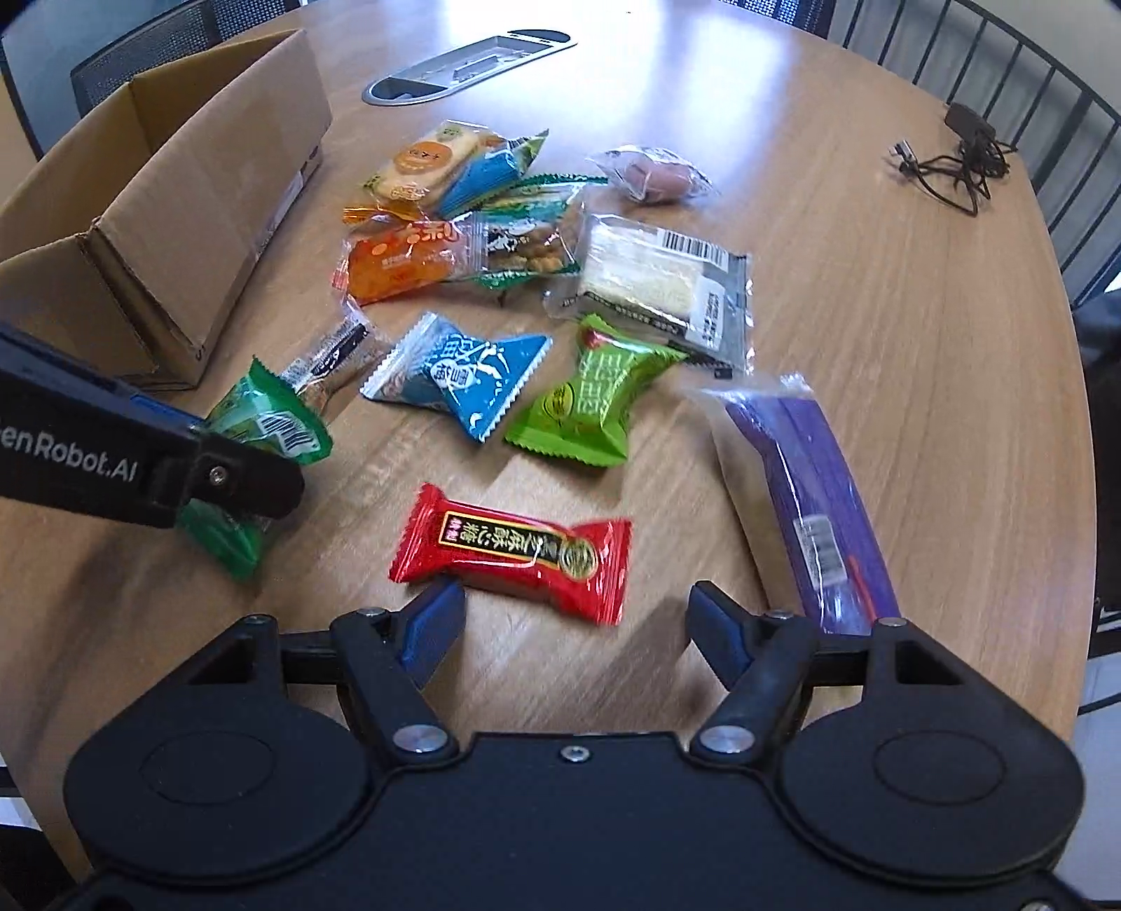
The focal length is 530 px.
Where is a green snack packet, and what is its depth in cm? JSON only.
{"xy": [581, 419], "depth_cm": 17.4}
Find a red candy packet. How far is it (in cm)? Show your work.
Position in the image: (574, 567)
Endpoints: (403, 533), (626, 574)
Size in pixels = sqrt((626 - 403)**2 + (574 - 533)**2) = 227 px
Actual size ~ 7.2 cm
Distance from the camera = focal length * actual size / size in pixels = 530 * 7.2 / 227 = 16.8 cm
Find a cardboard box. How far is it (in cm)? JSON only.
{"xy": [138, 296], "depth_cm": 13.4}
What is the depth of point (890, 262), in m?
0.27
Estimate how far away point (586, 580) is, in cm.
15.9
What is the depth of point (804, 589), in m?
0.15
